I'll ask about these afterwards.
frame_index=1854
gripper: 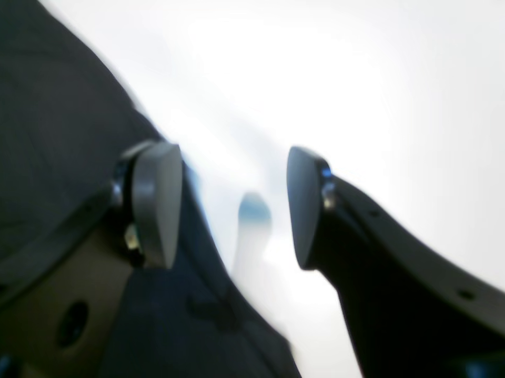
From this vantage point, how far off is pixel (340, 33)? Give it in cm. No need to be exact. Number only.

21

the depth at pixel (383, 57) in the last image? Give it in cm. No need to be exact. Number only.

21

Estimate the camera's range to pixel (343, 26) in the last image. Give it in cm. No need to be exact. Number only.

21

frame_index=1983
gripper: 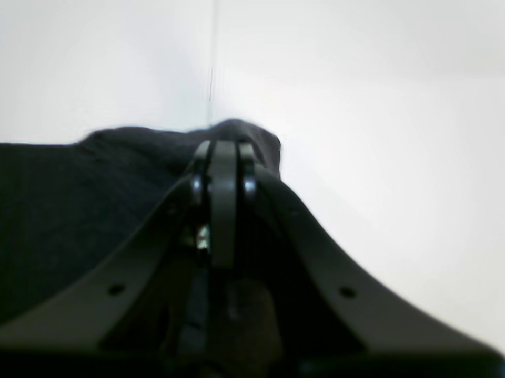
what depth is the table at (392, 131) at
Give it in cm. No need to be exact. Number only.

24

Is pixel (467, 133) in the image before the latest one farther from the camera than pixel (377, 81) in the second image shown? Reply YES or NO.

NO.

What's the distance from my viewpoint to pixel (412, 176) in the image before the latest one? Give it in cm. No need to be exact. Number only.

21

